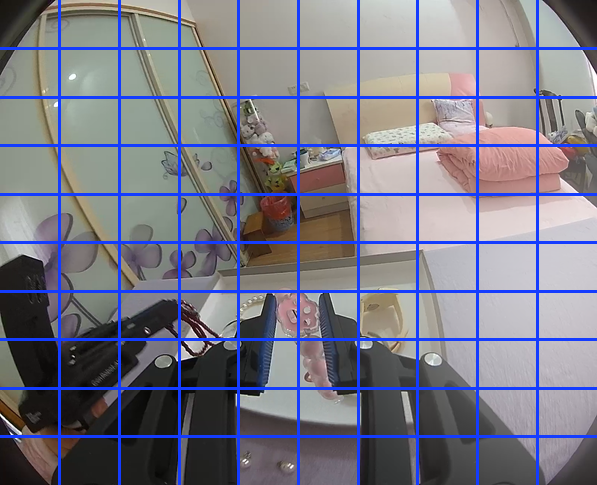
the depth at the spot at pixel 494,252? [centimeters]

Roughly 24.1 cm.

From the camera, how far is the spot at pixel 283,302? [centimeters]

Roughly 12.2 cm.

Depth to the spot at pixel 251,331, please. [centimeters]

Roughly 8.6 cm.

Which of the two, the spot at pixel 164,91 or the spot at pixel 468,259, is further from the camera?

The spot at pixel 164,91.

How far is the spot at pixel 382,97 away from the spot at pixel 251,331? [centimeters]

Roughly 205.5 cm.

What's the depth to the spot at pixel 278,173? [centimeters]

Roughly 194.8 cm.

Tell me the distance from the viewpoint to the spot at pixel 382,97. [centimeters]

Roughly 155.3 cm.

